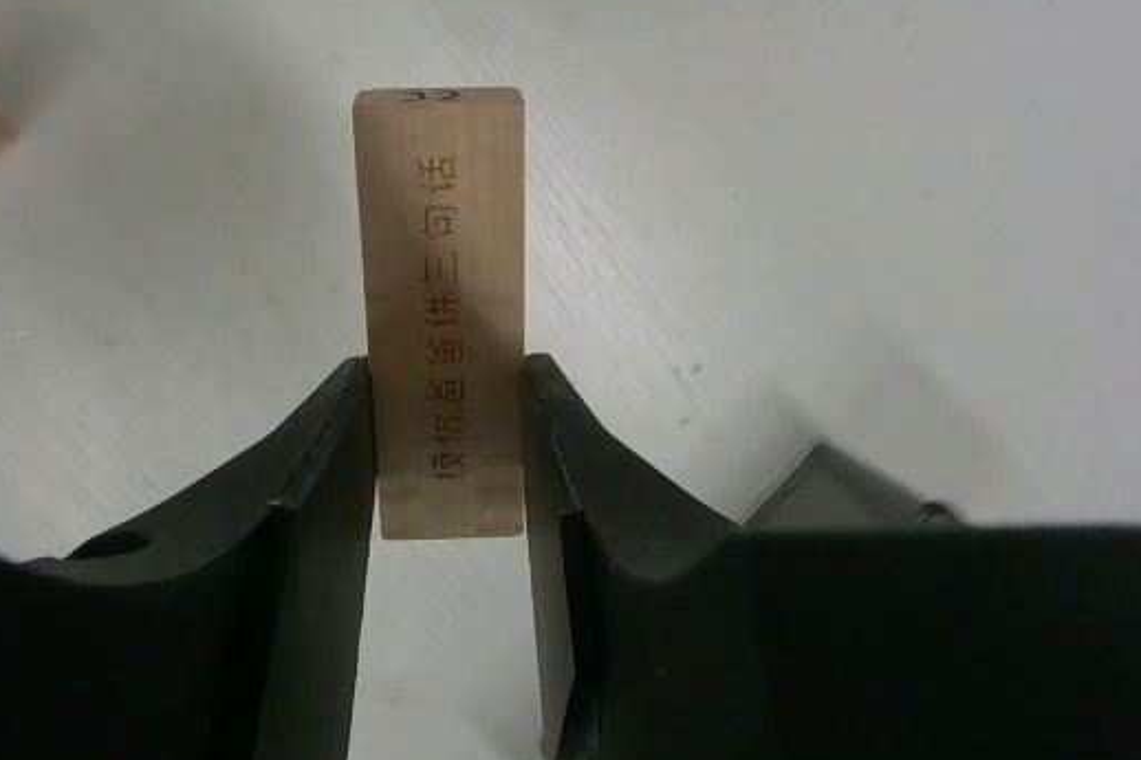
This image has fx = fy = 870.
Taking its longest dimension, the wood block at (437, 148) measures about 7.4 cm.
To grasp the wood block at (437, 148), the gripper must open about 2.5 cm.
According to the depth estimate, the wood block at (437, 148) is 13.0 cm from the camera.
